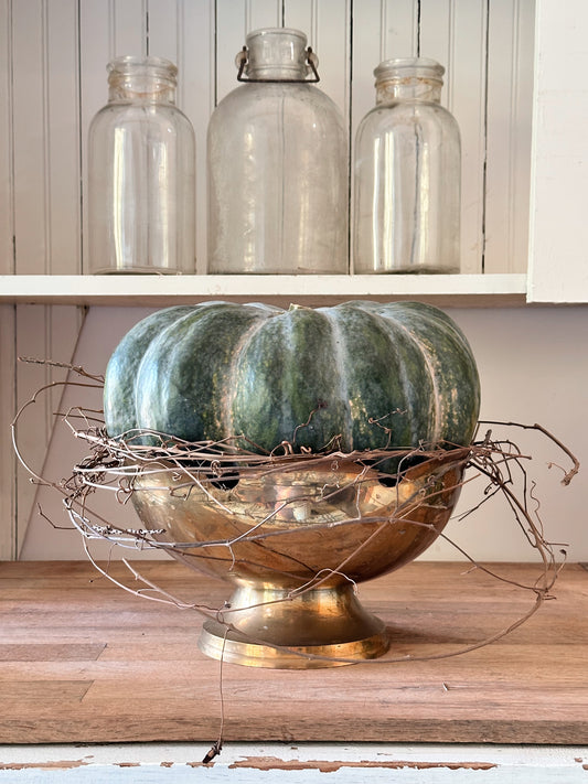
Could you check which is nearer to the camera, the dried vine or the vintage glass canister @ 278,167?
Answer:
The nearer one is the dried vine.
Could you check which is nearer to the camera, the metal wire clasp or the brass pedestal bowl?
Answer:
The nearer one is the brass pedestal bowl.
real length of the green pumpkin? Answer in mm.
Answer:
Estimated 303 mm.
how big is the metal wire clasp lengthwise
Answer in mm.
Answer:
That's around 83 mm.
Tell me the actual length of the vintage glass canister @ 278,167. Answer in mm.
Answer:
That's around 257 mm.
